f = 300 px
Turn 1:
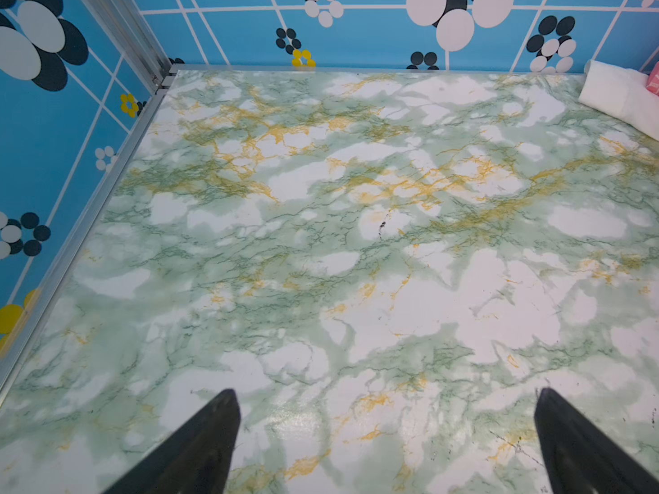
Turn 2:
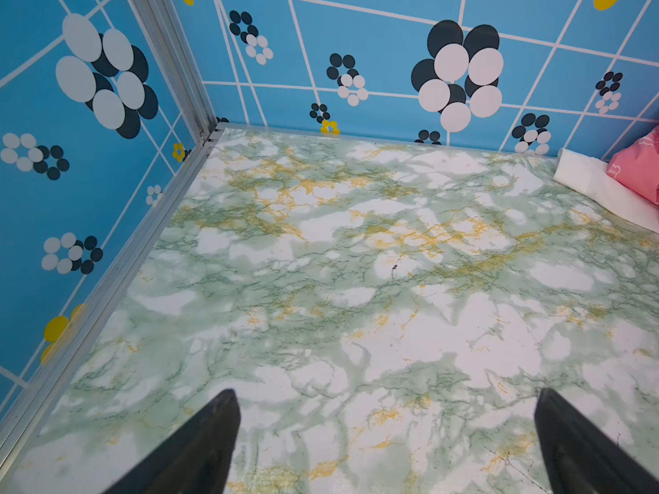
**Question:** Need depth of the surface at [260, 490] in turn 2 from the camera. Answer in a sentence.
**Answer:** It's about 28.4 centimeters away.

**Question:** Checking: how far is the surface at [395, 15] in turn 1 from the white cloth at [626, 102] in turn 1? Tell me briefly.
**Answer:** Looks like 34.1 centimeters.

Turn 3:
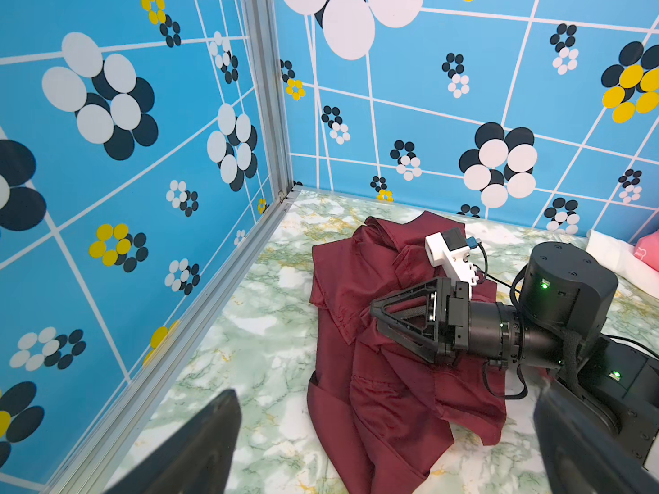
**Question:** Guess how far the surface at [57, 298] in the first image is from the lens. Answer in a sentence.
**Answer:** Its depth is about 34.9 centimeters.

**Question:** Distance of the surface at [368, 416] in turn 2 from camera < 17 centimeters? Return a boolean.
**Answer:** false

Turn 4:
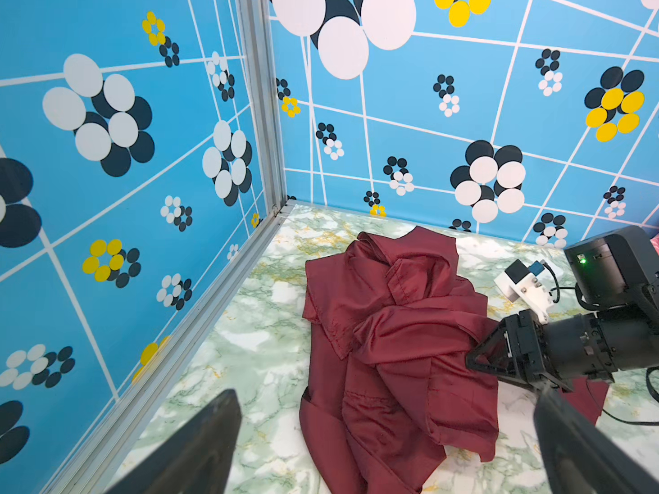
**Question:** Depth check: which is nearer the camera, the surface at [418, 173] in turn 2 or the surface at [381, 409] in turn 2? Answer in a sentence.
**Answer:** The closer one is the surface at [381, 409] in turn 2.

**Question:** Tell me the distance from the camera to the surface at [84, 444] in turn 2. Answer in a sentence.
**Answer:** I'd say 32.1 centimeters.

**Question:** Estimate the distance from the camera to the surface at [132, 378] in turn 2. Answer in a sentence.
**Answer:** The surface at [132, 378] in turn 2 sits about 34.8 centimeters away.

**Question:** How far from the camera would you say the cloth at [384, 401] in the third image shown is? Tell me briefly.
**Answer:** About 34.5 centimeters.

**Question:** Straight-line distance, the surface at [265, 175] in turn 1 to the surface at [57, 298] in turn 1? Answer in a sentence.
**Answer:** They're about 22.7 centimeters apart.

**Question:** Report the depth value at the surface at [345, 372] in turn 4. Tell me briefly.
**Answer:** Around 39.3 centimeters.

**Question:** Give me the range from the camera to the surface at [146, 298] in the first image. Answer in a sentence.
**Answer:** The surface at [146, 298] in the first image sits about 33.3 centimeters away.

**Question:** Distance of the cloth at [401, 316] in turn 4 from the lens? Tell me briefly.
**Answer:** Roughly 37.4 centimeters.

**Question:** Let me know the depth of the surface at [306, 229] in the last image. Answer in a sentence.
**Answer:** It's 62.0 centimeters away.

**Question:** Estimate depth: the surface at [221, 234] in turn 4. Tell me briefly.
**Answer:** Roughly 58.1 centimeters.

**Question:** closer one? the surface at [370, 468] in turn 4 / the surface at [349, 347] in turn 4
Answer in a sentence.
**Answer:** The closer one is the surface at [370, 468] in turn 4.

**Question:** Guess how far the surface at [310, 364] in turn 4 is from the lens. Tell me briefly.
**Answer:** 40.7 centimeters.

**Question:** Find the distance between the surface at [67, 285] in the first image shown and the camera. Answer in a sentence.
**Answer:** Its depth is about 35.3 centimeters.

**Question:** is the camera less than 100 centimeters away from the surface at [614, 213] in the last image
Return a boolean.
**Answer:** true

